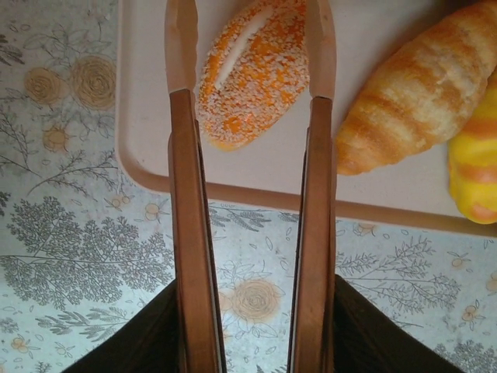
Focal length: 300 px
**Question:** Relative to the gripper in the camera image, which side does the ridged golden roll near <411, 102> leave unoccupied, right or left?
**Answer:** left

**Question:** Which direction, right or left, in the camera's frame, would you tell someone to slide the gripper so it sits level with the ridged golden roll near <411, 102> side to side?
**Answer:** right

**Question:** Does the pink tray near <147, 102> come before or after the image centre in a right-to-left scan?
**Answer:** after

